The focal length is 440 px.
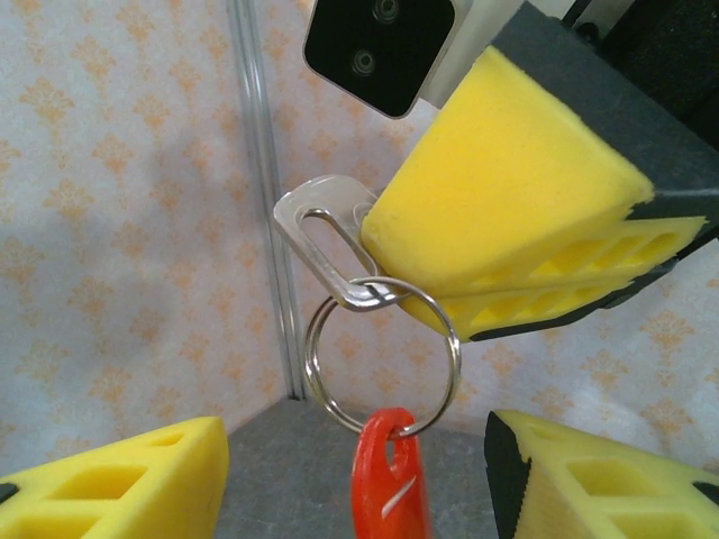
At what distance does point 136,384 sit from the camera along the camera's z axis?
631 mm

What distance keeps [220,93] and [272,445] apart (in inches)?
23.48

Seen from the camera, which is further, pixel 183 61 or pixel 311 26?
pixel 183 61

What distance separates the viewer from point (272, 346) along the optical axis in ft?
2.857

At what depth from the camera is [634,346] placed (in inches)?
23.38

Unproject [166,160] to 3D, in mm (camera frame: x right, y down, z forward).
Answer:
(-287, -170, 675)

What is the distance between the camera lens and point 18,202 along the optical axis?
1.680 ft

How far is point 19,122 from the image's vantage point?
1.681 ft

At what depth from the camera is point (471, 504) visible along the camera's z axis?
521 millimetres

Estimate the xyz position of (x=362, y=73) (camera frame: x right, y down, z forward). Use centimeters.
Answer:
(0.3, -6.4, 14.2)

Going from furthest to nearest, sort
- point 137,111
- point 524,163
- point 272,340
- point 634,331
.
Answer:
point 272,340 > point 137,111 > point 634,331 > point 524,163

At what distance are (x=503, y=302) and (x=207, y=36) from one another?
812 mm

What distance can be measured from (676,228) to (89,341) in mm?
651

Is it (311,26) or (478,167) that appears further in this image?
(311,26)

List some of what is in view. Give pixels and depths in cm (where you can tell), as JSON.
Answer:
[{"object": "red tag", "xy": [388, 484]}, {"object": "silver key", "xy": [301, 215], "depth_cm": 6.8}]

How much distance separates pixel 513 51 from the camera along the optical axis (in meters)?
0.072

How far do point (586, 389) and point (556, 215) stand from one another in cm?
67.6

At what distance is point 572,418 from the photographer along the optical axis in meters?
0.655
